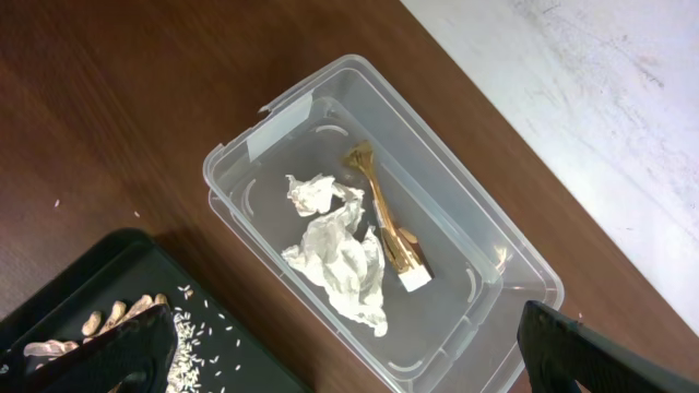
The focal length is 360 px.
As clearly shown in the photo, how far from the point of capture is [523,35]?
16.06 inches

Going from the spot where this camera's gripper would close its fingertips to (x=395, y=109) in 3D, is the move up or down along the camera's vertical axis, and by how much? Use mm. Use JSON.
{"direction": "up", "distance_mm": 122}

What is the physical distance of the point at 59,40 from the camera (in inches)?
14.41

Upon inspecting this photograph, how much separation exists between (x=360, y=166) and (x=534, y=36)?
248mm

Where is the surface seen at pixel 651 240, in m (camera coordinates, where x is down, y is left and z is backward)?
(0.057, -0.398, -0.465)

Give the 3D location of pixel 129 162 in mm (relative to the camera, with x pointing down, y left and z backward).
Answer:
(-36, 226, -359)

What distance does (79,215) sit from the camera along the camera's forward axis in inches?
13.27

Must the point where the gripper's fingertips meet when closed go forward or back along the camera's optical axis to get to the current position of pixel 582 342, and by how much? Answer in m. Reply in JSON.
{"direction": "back", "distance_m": 0.025}

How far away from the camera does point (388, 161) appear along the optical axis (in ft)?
1.40

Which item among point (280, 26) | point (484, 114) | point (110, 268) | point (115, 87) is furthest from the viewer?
point (484, 114)

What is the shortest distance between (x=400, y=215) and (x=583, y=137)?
0.25m

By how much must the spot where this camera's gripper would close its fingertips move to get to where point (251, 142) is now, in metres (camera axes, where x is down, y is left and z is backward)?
(-0.083, 0.088, -0.223)

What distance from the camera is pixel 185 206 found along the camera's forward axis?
36.4 cm

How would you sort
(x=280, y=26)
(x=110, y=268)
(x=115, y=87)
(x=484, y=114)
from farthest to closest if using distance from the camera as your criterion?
1. (x=484, y=114)
2. (x=280, y=26)
3. (x=115, y=87)
4. (x=110, y=268)

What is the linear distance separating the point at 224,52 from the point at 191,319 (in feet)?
0.96

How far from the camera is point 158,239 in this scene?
0.35m

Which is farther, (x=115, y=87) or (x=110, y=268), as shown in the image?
(x=115, y=87)

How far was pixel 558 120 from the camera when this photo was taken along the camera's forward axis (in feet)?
1.46

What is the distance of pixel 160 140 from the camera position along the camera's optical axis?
0.37 metres

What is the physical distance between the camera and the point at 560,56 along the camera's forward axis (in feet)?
1.29

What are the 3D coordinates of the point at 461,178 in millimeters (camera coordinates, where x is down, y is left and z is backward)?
(-19, -110, -354)

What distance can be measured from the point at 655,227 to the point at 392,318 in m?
0.36

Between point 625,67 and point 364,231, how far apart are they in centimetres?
31.8

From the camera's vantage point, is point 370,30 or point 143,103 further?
point 370,30

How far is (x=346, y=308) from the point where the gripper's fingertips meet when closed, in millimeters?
278

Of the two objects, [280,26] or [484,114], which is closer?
[280,26]

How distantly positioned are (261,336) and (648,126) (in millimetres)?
464
